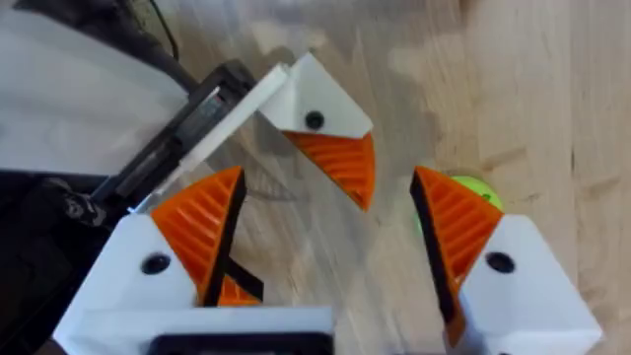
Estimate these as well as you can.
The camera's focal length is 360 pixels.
- What depth does the camera see pixel (595,45) at (mm)? Leave out the unit.
= 339
- Relative to the camera, is pixel (83,310) farther off than pixel (557,136)?
= no
- Pixel (385,122) and pixel (79,152): which of them is farther from the lens?
= pixel (385,122)
- Straight-line distance, pixel (429,159) to pixel (83,310) (mm)? Leave out the unit.
= 347
- What's the z-distance of pixel (429,159) from the camera (mm)? Leave out the unit.
= 390
- Pixel (292,292) — depth (mm)? Leave out the unit.
= 469
- how far is it pixel (557,136) to pixel (292,292)
Answer in mm. Leave out the unit.
= 356
- what is distance between pixel (385,122) and pixel (79,152)
Answer in mm. Leave out the unit.
= 284
